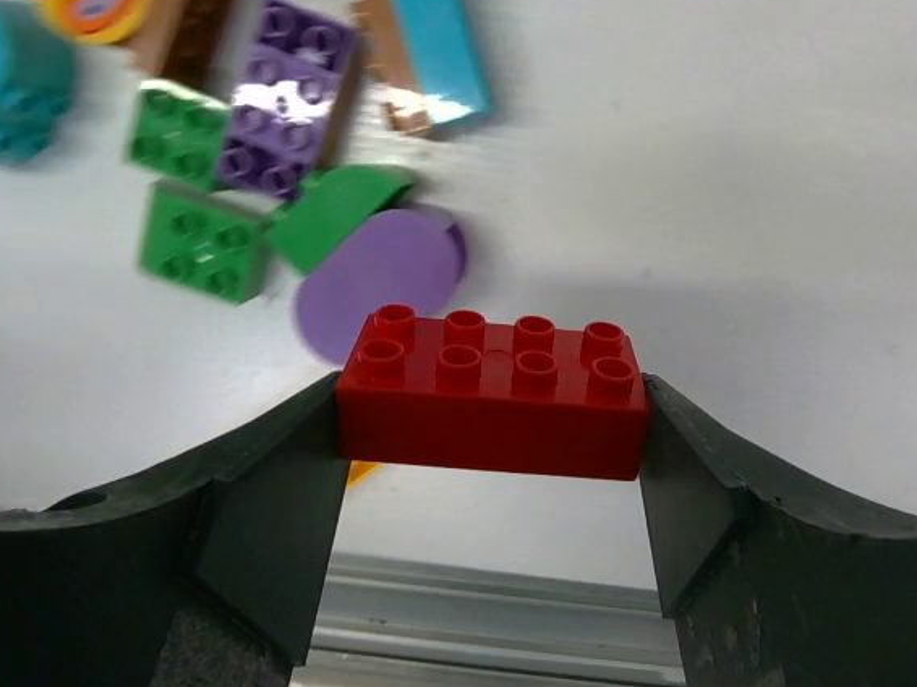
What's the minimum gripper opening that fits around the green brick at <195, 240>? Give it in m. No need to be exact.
0.04 m
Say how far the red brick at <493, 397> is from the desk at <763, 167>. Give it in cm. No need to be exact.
16 cm
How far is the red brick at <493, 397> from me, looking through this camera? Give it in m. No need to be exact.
0.13 m
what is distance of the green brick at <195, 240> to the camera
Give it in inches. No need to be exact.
9 in
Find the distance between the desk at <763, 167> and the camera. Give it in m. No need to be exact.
0.23 m
